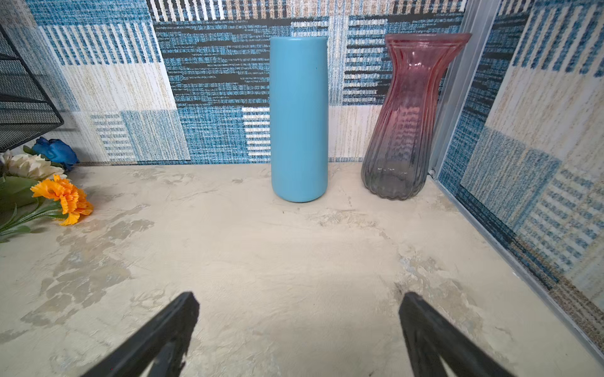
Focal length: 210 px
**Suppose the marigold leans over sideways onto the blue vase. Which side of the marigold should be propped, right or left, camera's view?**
right

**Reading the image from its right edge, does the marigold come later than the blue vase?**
yes

